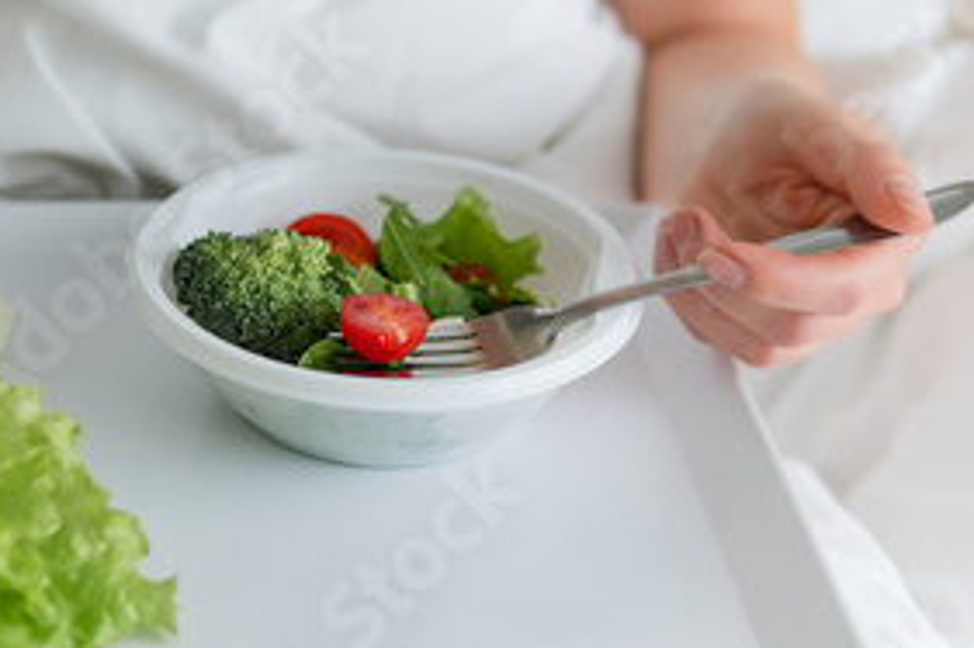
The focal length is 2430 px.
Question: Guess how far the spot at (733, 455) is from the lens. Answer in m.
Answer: 0.744 m.

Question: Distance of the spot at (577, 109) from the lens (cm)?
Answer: 97.4 cm.

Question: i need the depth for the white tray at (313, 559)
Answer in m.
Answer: 0.698 m.

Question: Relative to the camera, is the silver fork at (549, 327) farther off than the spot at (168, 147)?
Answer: No.

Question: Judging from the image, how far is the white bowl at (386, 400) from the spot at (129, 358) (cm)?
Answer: 12.6 cm.

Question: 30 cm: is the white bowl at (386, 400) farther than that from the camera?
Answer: Yes.

